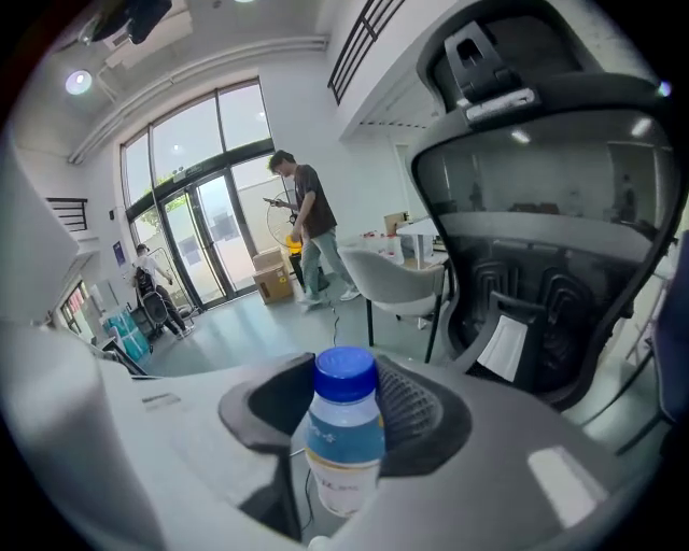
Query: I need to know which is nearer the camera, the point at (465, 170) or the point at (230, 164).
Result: the point at (465, 170)
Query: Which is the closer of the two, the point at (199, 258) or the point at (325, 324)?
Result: the point at (325, 324)
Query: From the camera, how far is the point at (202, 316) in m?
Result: 2.49 m
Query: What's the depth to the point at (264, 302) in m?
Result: 2.35 m
